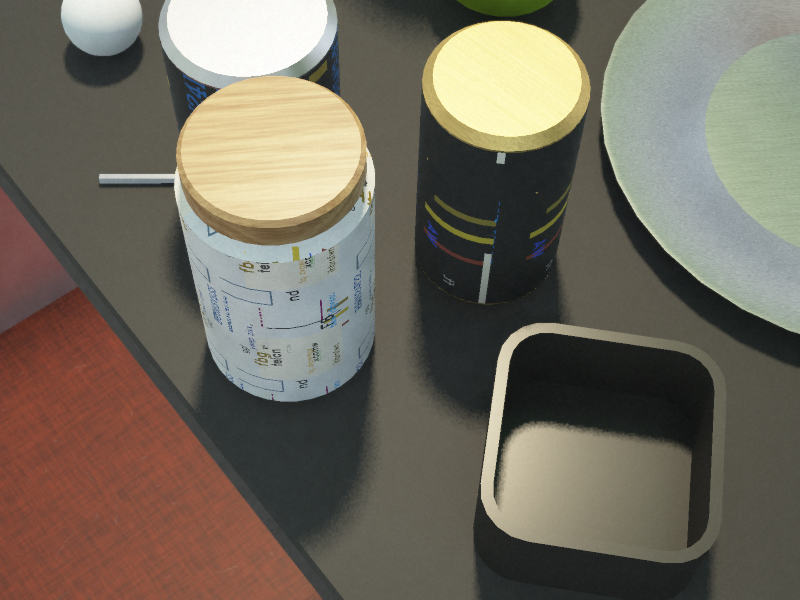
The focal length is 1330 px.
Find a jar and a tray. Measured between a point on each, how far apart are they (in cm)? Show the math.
Jar: at (280, 234), depth ≈ 46.8 cm
Tray: at (601, 462), depth ≈ 56.5 cm
Gap across the image ≈ 15.7 cm
Depth gap = 56.5 - 46.8 = 9.7 cm
Distance = √(gap across the image² + depth gap²) = √(15.7² + 9.7²) = 18.5 cm
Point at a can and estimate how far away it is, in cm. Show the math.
Pixel: (496, 158)
Opposite edges: (418, 159), (574, 166)
Size in pixels = √((574 - 418)² + (166 - 159)²) = 156 px
Physical size ≈ 6.4 cm
Distance from the camera = focal length · physical size / size in pixels = 1330 · 6.4 / 156 = 54.6 cm
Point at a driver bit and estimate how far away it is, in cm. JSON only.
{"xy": [136, 178], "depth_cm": 63.5}
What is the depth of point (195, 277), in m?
0.525
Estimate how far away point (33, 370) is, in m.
1.515
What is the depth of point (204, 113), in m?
0.487
